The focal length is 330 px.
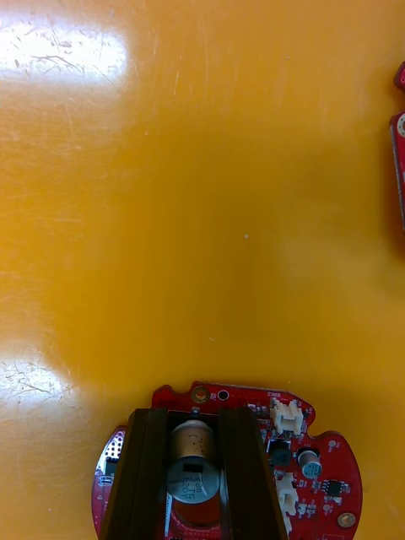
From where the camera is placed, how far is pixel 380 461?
0.416 feet

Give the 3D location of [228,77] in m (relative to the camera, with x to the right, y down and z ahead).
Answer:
(0.008, -0.044, 0.078)

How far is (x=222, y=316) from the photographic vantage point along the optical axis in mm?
98

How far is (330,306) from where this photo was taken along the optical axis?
0.332 ft

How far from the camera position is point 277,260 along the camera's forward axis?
9.4 centimetres

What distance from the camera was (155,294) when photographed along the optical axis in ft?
0.305

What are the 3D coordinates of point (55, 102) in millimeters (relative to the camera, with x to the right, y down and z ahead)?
(-32, -36, 75)

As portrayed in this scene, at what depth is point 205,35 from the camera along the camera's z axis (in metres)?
0.075

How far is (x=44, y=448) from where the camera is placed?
106 mm

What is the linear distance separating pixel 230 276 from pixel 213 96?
0.153ft

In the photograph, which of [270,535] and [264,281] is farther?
[264,281]

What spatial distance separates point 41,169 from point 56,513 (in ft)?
0.384

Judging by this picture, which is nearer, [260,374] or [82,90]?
[82,90]

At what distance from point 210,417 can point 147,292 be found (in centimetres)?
4.7

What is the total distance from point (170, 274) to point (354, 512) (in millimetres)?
110

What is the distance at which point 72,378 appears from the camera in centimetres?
9.9

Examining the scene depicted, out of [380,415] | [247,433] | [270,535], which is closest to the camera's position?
[270,535]

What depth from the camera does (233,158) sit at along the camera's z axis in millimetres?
84

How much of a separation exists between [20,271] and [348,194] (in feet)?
0.297

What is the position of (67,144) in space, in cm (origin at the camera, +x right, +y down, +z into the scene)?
(-3.0, -2.8, 7.8)

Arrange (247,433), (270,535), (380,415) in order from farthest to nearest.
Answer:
(380,415) → (247,433) → (270,535)

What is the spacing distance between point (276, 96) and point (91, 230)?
0.187ft

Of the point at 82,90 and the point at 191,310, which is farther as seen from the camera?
the point at 191,310
